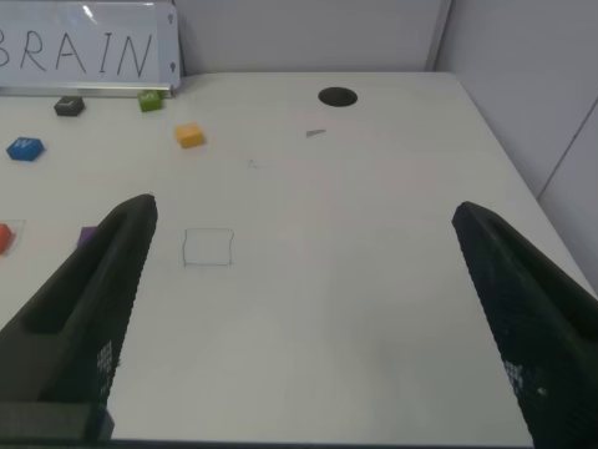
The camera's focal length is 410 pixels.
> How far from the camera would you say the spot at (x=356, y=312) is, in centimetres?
35.8 centimetres
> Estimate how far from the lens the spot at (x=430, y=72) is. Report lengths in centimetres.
68.2 centimetres
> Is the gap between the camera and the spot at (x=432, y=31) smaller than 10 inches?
no
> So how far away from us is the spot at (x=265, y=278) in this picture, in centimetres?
38.0 centimetres
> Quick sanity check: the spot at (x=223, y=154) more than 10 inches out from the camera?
yes
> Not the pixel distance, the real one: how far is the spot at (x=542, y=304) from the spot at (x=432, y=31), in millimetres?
668 millimetres
